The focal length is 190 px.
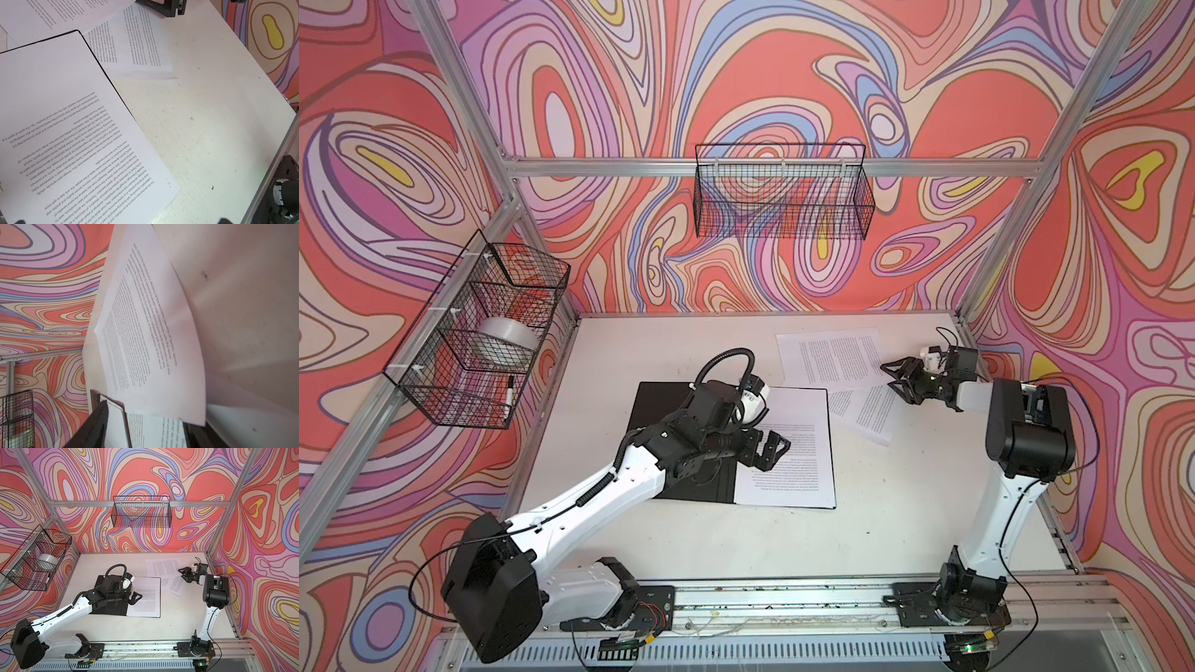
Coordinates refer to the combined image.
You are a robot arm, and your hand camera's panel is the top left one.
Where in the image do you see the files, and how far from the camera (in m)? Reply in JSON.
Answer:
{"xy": [52, 122], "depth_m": 0.250}

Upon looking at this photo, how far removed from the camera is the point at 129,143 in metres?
0.297

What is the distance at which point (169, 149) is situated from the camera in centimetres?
33.4

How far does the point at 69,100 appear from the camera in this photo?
0.899 ft

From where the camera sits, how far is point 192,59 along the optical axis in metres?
0.452

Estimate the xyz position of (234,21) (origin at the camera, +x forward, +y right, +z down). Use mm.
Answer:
(628, 246, -248)

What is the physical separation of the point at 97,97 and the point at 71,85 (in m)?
0.044

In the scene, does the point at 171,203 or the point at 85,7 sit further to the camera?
the point at 85,7

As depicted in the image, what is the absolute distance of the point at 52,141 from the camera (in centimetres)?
24.1

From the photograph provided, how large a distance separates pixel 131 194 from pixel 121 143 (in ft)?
0.240

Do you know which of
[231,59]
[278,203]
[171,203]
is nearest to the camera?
[171,203]

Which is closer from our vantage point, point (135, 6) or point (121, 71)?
point (121, 71)

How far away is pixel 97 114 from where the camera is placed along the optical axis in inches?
11.33

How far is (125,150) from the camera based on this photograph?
29.0cm

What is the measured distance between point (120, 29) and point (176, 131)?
21.6 centimetres

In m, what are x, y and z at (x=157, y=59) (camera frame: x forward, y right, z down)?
(0.399, 0.013, -0.099)

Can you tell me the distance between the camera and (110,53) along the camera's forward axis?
0.346 meters

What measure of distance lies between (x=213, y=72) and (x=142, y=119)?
23.3 centimetres
